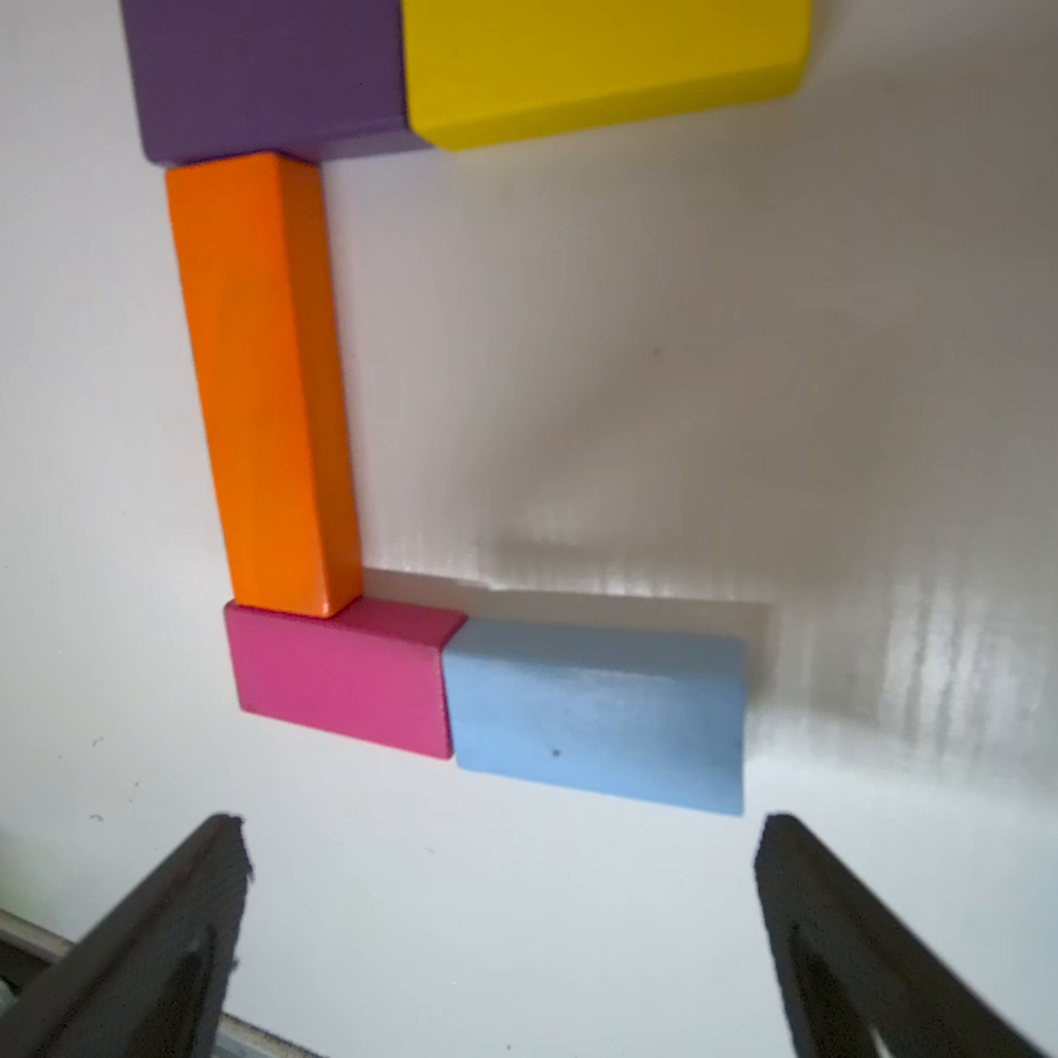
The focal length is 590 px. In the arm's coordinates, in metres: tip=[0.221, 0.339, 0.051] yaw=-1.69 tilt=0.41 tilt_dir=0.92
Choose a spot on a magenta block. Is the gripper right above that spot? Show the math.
Magenta block: pixel (341, 681)
Going straight down, the gripper lands at: (548, 743)
Error right in the image ≈ -0.050 m
Error up in the image ≈ 0.003 m
Image right, in the arm's axes = (cos(yaw), sin(yaw)) = (cos(-1.69), sin(-1.69)) = (-0.119, -0.993)
Image up, in the arm's axes = (-sin(yaw), cos(yaw)) = (0.993, -0.119)
Move = error right · image right + error up · image up = -0.050 · (-0.119, -0.993) + 0.003 · (0.993, -0.119) = (0.009, 0.049) m
Target = tip + move = (0.221, 0.339) + (0.009, 0.049) = (0.230, 0.388) m
Length of the move = √(0.009² + 0.049²) = 0.050 m
Lined up (within 0.02 m)? 0.050 ≥ 0.02, so no
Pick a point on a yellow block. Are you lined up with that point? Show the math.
Yellow block: pixel (601, 64)
Going straight down, the gripper lands at: (548, 743)
Error right in the image ≈ 0.006 m
Error up in the image ≈ 0.112 m
Image right, in the arm's axes = (cos(yaw), sin(yaw)) = (cos(-1.69), sin(-1.69)) = (-0.119, -0.993)
Image up, in the arm's axes = (-sin(yaw), cos(yaw)) = (0.993, -0.119)
Move = error right · image right + error up · image up = 0.006 · (-0.119, -0.993) + 0.112 · (0.993, -0.119) = (0.111, -0.019) m
Target = tip + move = (0.221, 0.339) + (0.111, -0.019) = (0.332, 0.320) m
Length of the move = √(0.111² + (-0.019)²) = 0.113 m
Lined up (within 0.02 m)? 0.113 ≥ 0.02, so no
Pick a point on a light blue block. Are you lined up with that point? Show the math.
Light blue block: pixel (597, 715)
Going straight down, the gripper lands at: (548, 743)
Error right in the image ≈ 0.010 m
Error up in the image ≈ 0.008 m
Image right, in the arm's axes = (cos(yaw), sin(yaw)) = (cos(-1.69), sin(-1.69)) = (-0.119, -0.993)
Image up, in the arm's axes = (-sin(yaw), cos(yaw)) = (0.993, -0.119)
Move = error right · image right + error up · image up = 0.010 · (-0.119, -0.993) + 0.008 · (0.993, -0.119) = (0.007, -0.011) m
Target = tip + move = (0.221, 0.339) + (0.007, -0.011) = (0.228, 0.328) m
Length of the move = √(0.007² + (-0.011)²) = 0.013 m
Lined up (within 0.02 m)? 0.013 < 0.02, so yes
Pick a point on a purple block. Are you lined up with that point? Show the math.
Purple block: pixel (266, 73)
Going straight down, the gripper lands at: (548, 743)
Error right in the image ≈ -0.057 m
Error up in the image ≈ 0.119 m
Image right, in the arm's axes = (cos(yaw), sin(yaw)) = (cos(-1.69), sin(-1.69)) = (-0.119, -0.993)
Image up, in the arm's axes = (-sin(yaw), cos(yaw)) = (0.993, -0.119)
Move = error right · image right + error up · image up = -0.057 · (-0.119, -0.993) + 0.119 · (0.993, -0.119) = (0.125, 0.042) m
Target = tip + move = (0.221, 0.339) + (0.125, 0.042) = (0.346, 0.381) m
Length of the move = √(0.125² + 0.042²) = 0.132 m
Lined up (within 0.02 m)? 0.132 ≥ 0.02, so no
